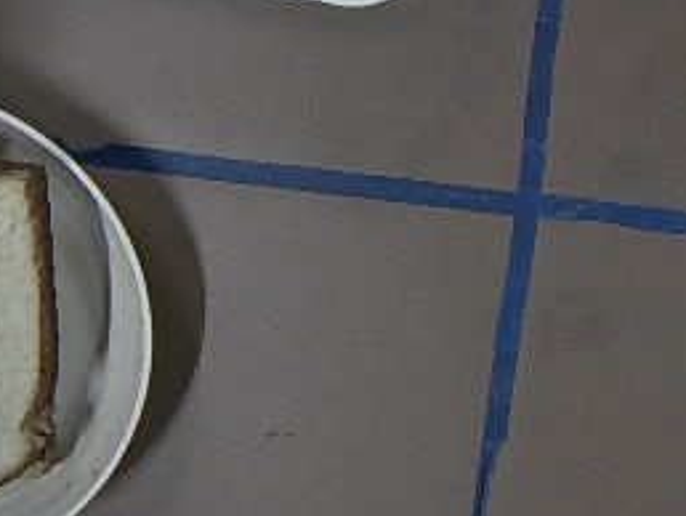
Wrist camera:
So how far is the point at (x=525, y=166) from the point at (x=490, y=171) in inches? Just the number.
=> 0.6
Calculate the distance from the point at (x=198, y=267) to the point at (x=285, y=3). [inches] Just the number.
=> 4.5
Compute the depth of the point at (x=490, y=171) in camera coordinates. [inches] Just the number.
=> 20.0
